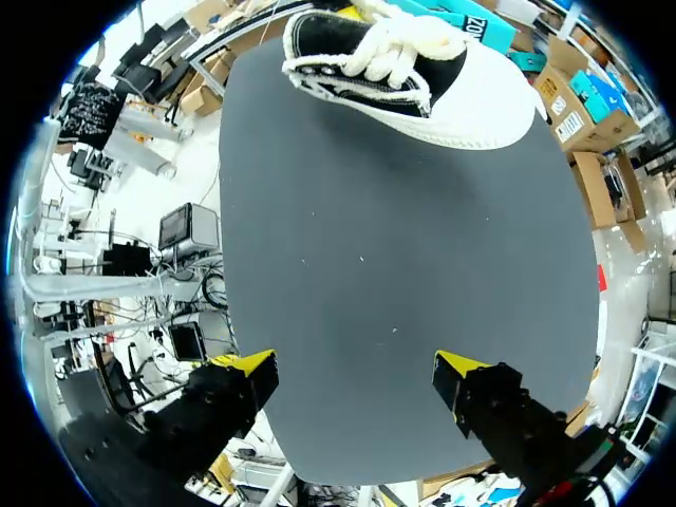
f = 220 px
Query: From the camera, how far is point (295, 402)?
Result: 30.2cm
Query: Has point (429, 162) got more than 20cm of space between it and the camera?
Result: Yes
Query: For point (202, 266) and point (509, 313), which is farther from the camera?
Result: Point (202, 266)
